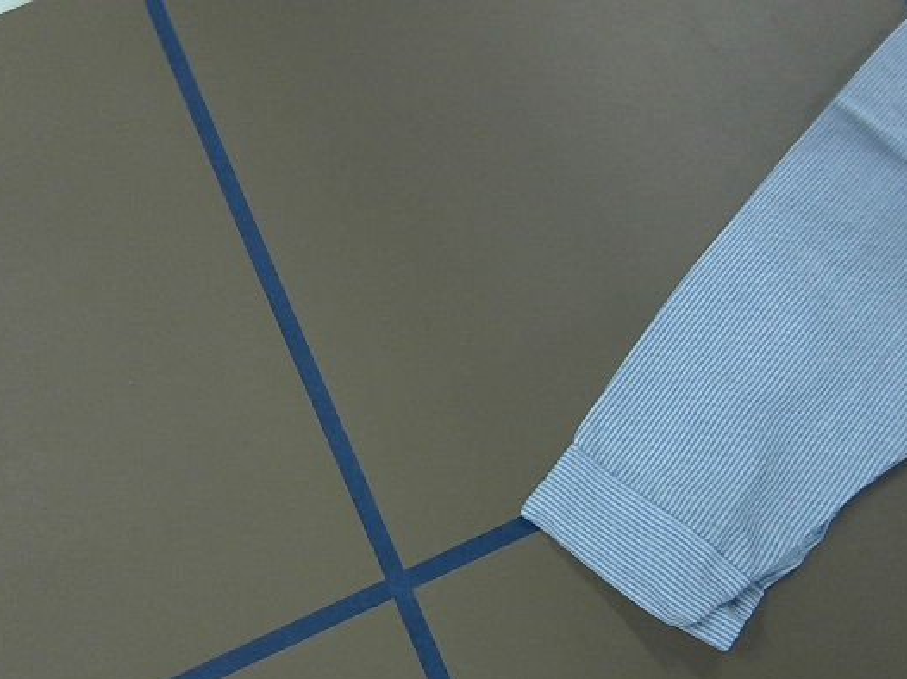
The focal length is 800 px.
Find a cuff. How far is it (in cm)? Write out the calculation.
Location: (656, 560)
Endpoints: (546, 480), (742, 623)
Span in the image = √((742 - 546)² + (623 - 480)²) = 243 px
True span ≈ 11.3 cm
Distance = focal length × true span / span in the image = 800 × 11.3 / 243 = 37.2 cm
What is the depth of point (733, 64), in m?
0.451
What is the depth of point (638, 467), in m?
0.397
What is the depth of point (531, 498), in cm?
39.2
